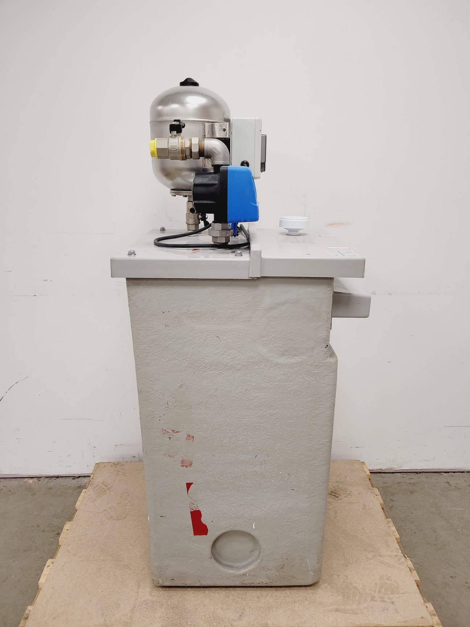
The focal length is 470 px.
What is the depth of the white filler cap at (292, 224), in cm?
144.5
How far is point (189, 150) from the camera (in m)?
1.147
